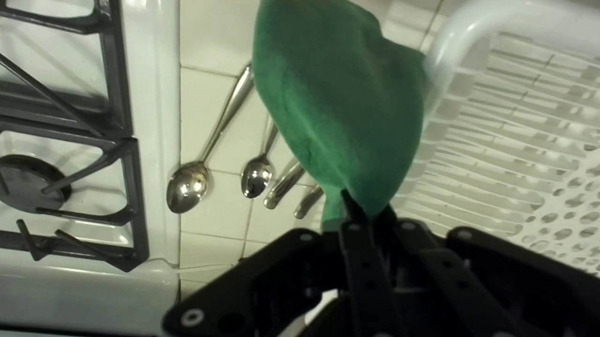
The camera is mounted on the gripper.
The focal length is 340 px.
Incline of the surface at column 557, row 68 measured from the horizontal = 2 deg
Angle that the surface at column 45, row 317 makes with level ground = 35 deg
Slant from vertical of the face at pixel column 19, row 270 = 85 deg
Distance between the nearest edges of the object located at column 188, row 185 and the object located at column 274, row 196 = 6.6 centimetres
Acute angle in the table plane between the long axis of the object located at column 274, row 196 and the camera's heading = 30 deg
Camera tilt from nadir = 40 deg
